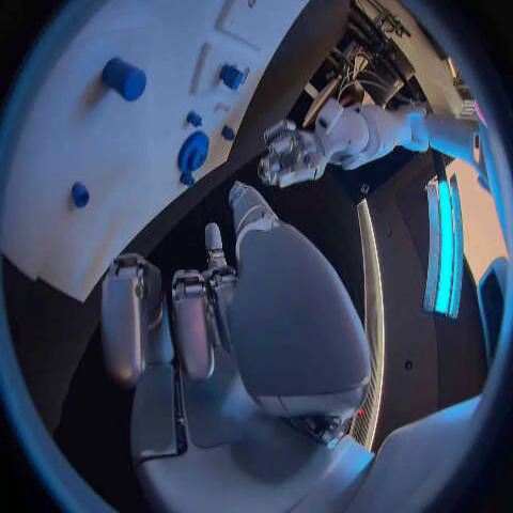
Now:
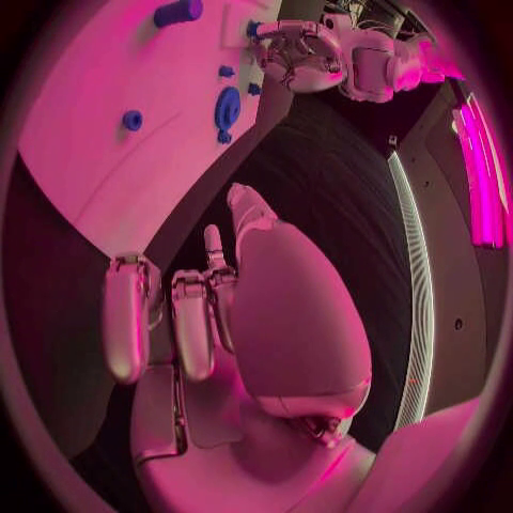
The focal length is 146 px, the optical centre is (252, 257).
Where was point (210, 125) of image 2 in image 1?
[172, 168]
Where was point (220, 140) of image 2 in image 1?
[182, 181]
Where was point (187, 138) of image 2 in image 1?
[145, 184]
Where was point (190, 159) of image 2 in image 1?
[148, 201]
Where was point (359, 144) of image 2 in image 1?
[332, 187]
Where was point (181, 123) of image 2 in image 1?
[138, 172]
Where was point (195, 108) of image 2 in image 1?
[155, 155]
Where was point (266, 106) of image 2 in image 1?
[242, 143]
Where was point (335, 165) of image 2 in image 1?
[304, 203]
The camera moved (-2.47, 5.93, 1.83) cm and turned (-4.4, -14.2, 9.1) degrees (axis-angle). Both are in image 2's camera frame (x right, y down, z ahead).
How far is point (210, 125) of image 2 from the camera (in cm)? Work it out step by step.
Same point in image 1: (172, 168)
Lens distortion: too large to triangulate
Estimated depth ≈ 18.9 cm
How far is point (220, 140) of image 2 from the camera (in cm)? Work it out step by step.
Same point in image 1: (182, 181)
Lens distortion: too large to triangulate
Estimated depth ≈ 22.8 cm
